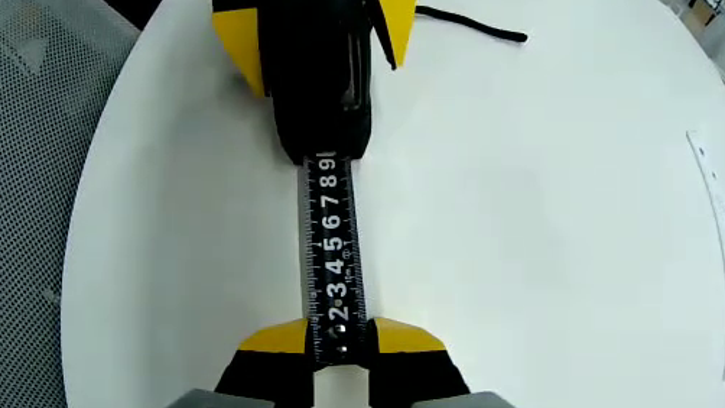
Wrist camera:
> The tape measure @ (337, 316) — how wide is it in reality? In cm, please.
2.3 cm
